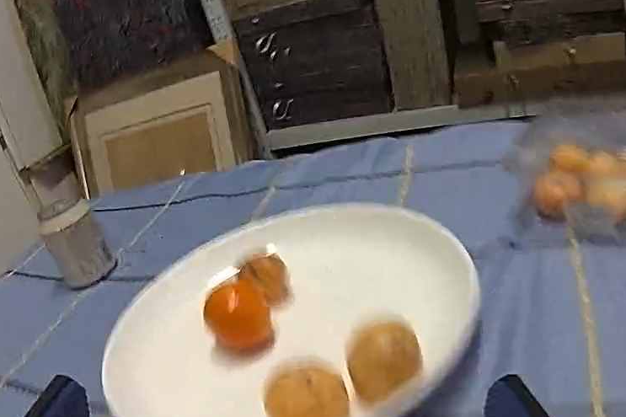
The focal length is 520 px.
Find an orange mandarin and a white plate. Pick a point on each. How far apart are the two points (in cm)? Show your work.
Orange mandarin: pixel (238, 314), depth ≈ 34.1 cm
White plate: pixel (427, 277), depth ≈ 35.0 cm
Difference across the image ≈ 13.2 cm
Depth difference = 35.0 − 34.1 = 0.9 cm
Total distance = √(difference across the image² + depth difference²) = √(13.2² + 0.9²) = 13.2 cm
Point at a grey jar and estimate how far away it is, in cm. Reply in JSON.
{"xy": [73, 237], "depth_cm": 51.2}
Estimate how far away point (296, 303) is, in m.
0.393
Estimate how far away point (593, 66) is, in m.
1.061
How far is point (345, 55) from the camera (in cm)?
132.6
